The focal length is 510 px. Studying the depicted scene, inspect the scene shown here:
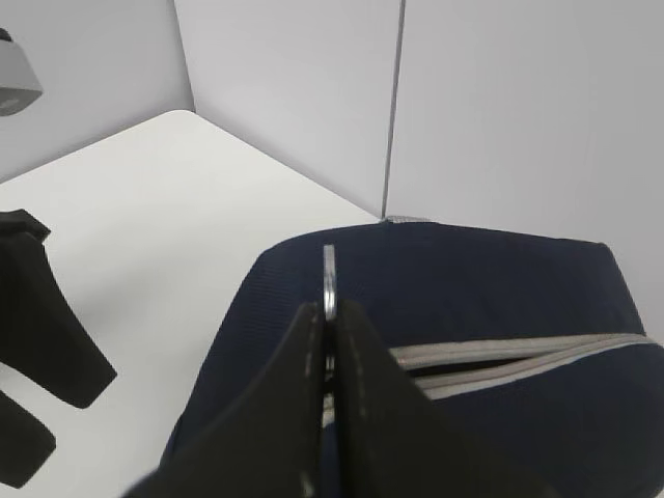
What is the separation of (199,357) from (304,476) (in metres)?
0.427

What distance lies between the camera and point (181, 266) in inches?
21.63

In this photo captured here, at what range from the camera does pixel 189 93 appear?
83.4 centimetres

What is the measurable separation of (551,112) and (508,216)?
11.0cm

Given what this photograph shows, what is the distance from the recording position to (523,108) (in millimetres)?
410

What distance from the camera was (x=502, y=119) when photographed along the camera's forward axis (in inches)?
16.88

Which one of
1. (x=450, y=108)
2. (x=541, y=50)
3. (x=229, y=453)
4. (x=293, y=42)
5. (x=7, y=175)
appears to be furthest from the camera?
(x=7, y=175)

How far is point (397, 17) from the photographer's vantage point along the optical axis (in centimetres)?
45.6

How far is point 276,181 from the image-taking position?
0.662 metres

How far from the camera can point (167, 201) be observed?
638mm

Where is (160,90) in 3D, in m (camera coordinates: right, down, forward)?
(-0.270, -0.217, 0.795)

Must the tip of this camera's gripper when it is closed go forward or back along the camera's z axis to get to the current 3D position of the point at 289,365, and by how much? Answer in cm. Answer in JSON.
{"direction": "back", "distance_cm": 3.3}

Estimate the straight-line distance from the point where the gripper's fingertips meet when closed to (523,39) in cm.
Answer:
34.4

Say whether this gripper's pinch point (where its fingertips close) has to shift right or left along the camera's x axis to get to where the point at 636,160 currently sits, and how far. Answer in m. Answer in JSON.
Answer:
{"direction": "right", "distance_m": 0.218}

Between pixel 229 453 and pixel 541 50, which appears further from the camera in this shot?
pixel 541 50

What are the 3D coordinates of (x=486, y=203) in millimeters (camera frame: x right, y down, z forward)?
(144, -25, 484)

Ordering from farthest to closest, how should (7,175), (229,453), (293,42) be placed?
(7,175)
(293,42)
(229,453)

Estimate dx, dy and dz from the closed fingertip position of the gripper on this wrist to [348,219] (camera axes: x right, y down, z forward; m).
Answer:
(0.018, -0.038, 0.479)

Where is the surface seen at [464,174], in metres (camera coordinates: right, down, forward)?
(0.124, -0.053, 0.487)

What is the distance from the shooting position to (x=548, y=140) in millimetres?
409

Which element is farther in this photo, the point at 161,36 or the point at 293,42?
the point at 161,36

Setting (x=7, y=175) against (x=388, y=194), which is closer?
(x=388, y=194)

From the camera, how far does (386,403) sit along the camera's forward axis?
0.253 feet

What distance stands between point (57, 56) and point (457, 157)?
0.525m

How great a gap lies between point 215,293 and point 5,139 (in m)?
0.379

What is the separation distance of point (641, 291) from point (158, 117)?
2.261 feet

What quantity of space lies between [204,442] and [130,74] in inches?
30.54
